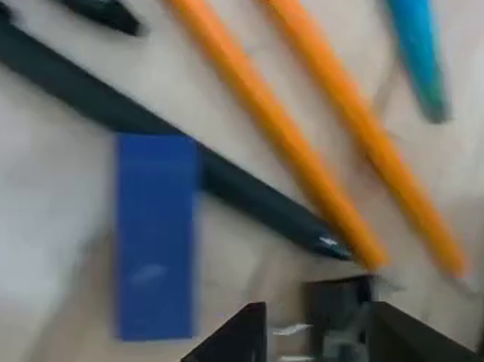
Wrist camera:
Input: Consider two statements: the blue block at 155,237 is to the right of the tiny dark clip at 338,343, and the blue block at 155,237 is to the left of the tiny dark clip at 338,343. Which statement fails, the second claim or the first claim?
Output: the first claim
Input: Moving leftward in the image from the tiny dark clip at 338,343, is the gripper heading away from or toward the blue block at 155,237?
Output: toward
